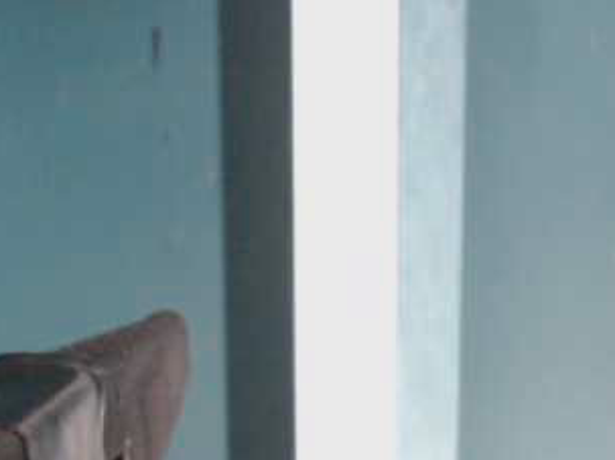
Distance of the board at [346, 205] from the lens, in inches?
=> 8.9 inches
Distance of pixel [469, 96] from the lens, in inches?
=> 9.0 inches
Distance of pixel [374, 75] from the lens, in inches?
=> 8.7 inches
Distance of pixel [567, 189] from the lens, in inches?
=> 9.0 inches
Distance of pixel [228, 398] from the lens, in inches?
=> 9.3 inches
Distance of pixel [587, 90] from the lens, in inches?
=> 8.9 inches
